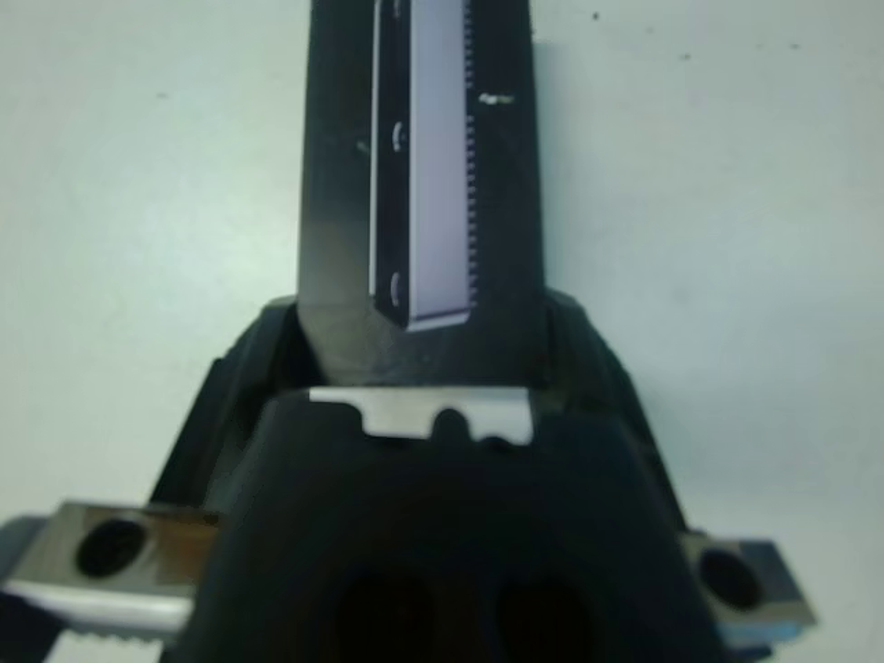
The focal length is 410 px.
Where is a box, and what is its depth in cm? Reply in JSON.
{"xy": [421, 263], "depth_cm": 9.7}
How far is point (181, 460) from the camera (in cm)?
6.5
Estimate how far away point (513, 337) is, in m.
0.093
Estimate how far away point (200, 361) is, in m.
0.140
